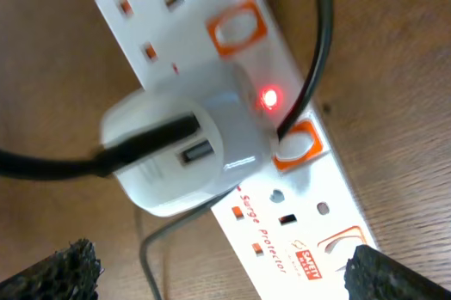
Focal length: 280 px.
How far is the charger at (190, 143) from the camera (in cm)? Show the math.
Real span ≈ 4.4 cm
Edges: (160, 84), (217, 194)
Span in pixels = √((217 - 160)² + (194 - 84)²) = 124 px
Distance = focal length · real span / span in pixels = 280 · 4.4 / 124 = 9.9 cm
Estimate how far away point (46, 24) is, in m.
0.171
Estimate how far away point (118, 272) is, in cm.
22.5
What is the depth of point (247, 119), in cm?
9.0
